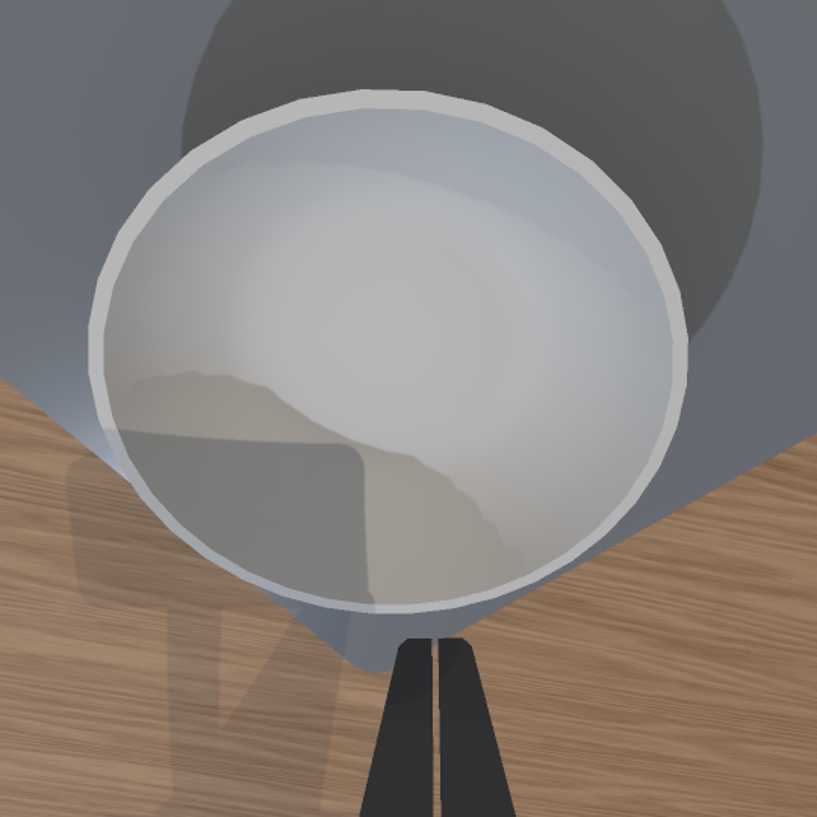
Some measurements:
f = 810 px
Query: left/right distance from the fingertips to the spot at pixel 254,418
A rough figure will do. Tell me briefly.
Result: Maybe 4 centimeters to the left.
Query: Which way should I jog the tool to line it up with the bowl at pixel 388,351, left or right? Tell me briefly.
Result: left
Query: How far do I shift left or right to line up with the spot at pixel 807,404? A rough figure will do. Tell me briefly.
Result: Roughly 10 centimeters to the right.
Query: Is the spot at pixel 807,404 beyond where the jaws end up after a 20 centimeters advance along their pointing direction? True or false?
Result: false
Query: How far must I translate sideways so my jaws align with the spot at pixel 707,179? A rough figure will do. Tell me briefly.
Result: From here, 6 centimeters to the right.
